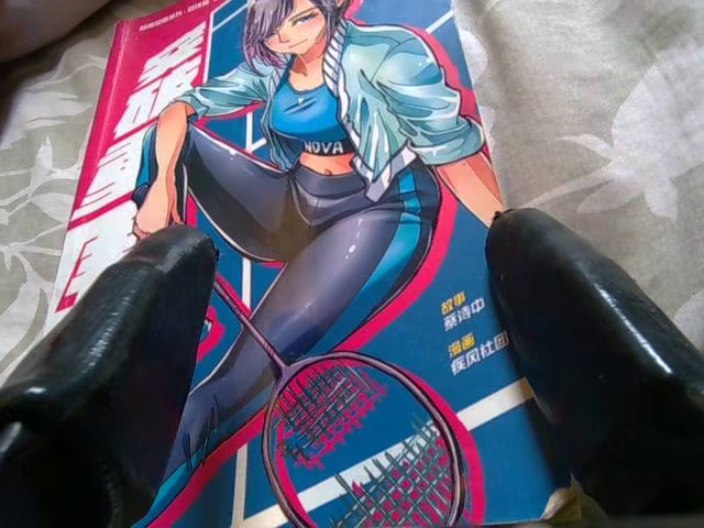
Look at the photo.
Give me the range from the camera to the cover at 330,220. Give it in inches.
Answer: 4.8 in.
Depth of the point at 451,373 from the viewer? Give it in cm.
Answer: 9.6 cm.
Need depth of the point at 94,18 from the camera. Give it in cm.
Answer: 22.8 cm.
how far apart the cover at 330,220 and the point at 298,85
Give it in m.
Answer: 0.058 m.
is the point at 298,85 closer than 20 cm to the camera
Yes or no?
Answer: Yes.
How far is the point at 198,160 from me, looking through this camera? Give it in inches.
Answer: 6.0 in.
